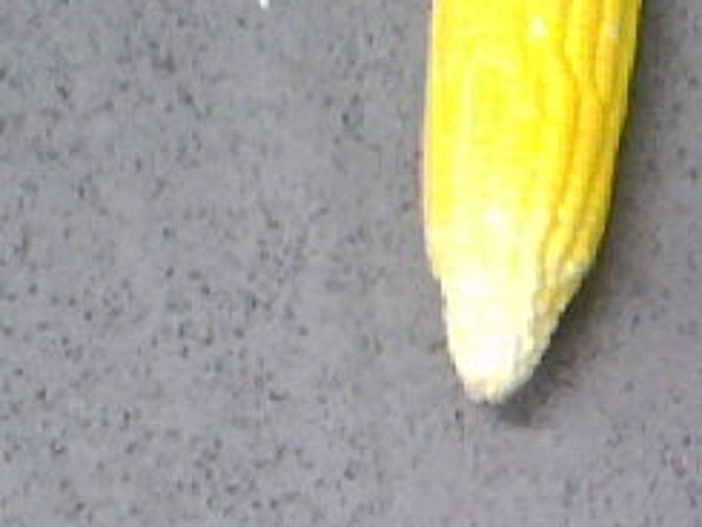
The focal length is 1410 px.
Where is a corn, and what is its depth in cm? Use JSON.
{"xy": [537, 1], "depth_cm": 32.3}
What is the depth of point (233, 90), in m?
0.363
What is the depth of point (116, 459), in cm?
30.2
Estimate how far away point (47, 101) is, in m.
0.358
